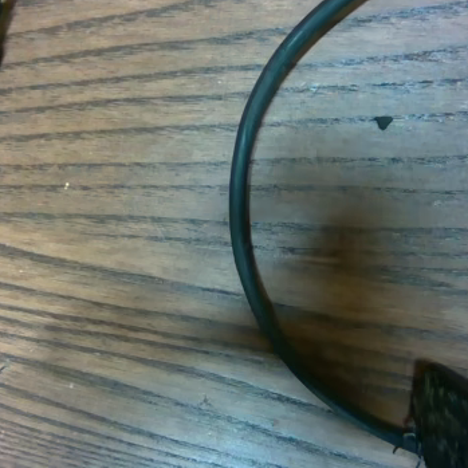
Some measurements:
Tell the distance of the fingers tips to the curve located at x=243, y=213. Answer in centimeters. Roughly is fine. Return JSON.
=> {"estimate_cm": 4}
